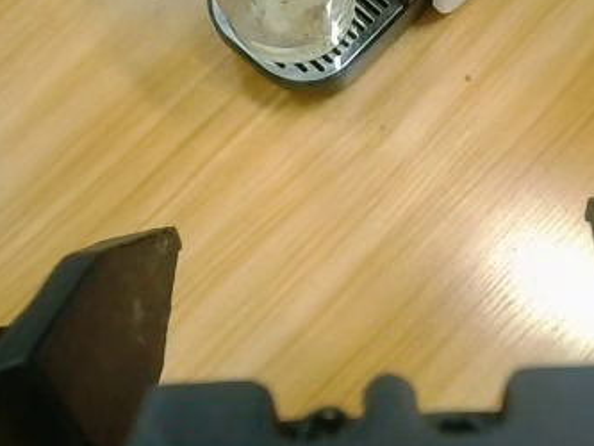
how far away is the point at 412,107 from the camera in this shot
0.288 m.
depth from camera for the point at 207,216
0.283 m.
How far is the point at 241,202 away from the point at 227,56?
0.083 m.
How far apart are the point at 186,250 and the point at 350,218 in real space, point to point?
0.085 m.
